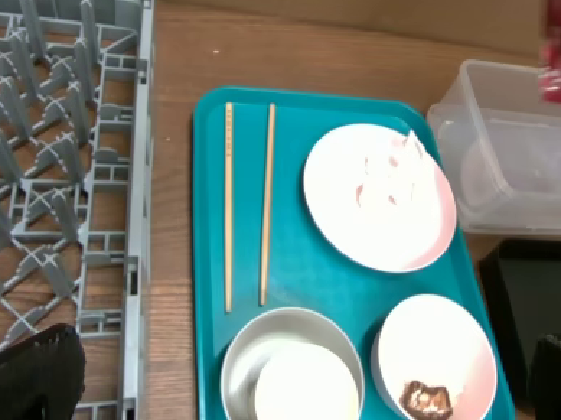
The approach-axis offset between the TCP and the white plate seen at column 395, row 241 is 14.5 inches.
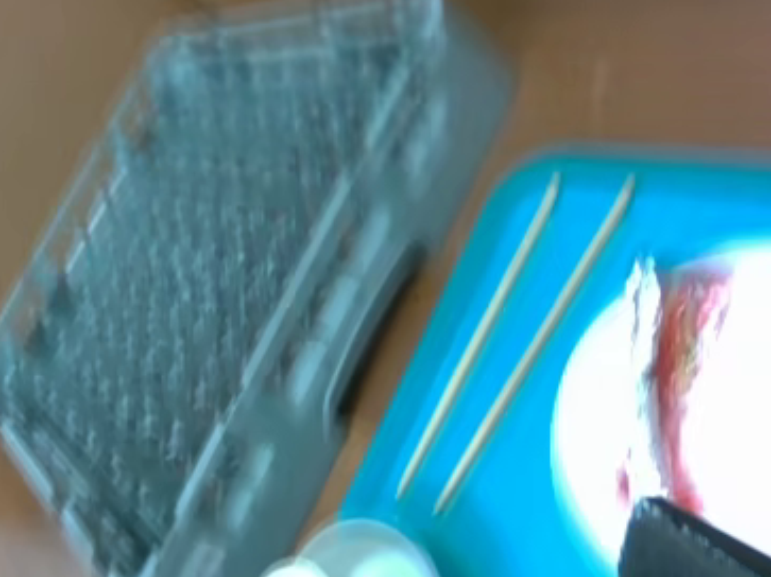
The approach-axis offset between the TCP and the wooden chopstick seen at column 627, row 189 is 13.8 inches.
